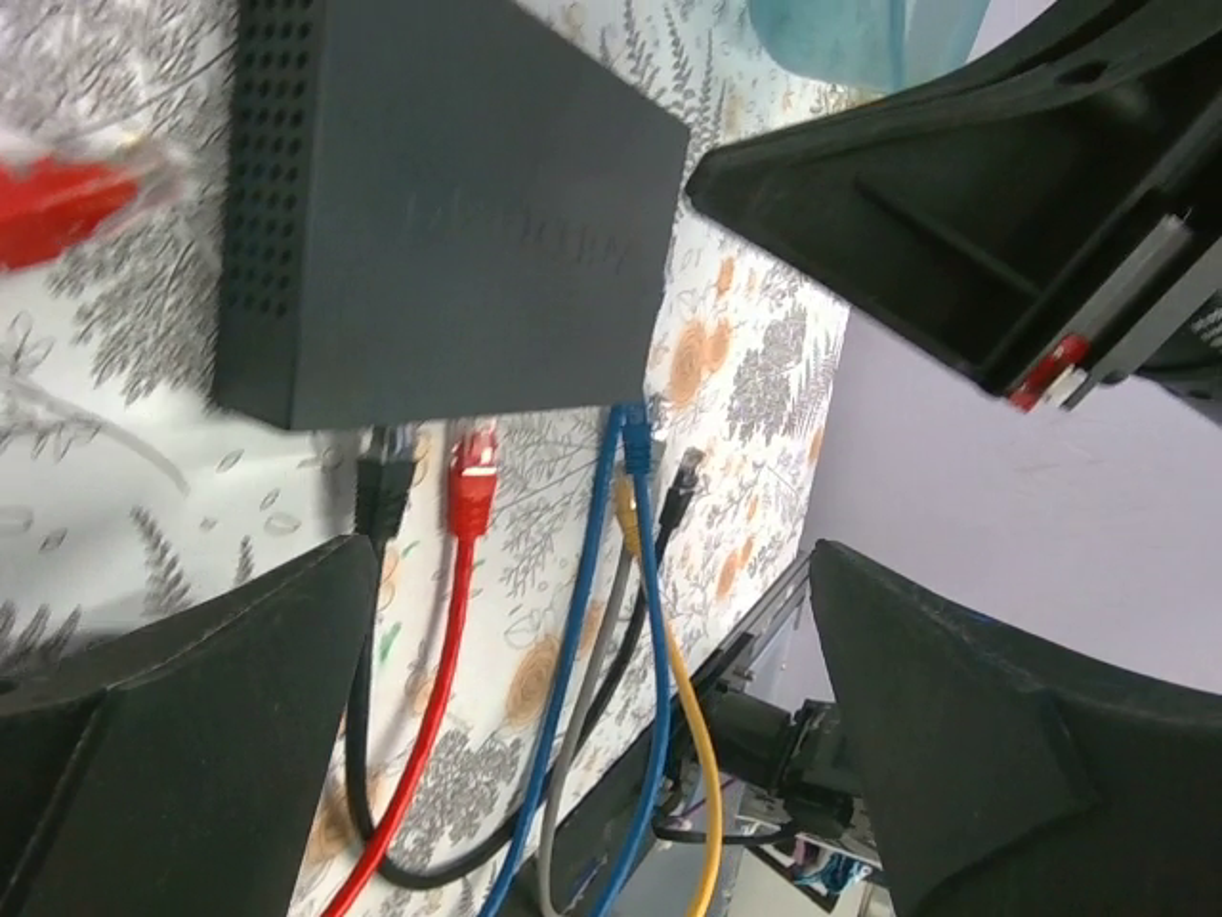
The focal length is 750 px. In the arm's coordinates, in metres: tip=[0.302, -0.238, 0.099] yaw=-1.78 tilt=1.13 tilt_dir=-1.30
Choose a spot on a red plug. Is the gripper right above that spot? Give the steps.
Red plug: at (472, 463)
Spot straight below the gripper: (305, 471)
Gap right in the picture ≈ 0.052 m
Gap up in the picture ≈ -0.017 m
Picture right, in the arm's axes = (cos(yaw), sin(yaw)) = (cos(-1.78), sin(-1.78)) = (-0.208, -0.978)
Picture up, in the arm's axes = (-sin(yaw), cos(yaw)) = (0.978, -0.208)
Move = gap right · picture right + gap up · picture up = 0.052 · (-0.208, -0.978) + (-0.017) · (0.978, -0.208) = (-0.027, -0.047) m
New position = tip + move = (0.302, -0.238) + (-0.027, -0.047) = (0.275, -0.285) m
Distance to move = √((-0.027)² + (-0.047)²) = 0.054 m
Lined up (within 0.02 m)? 0.054 ≥ 0.02, so no
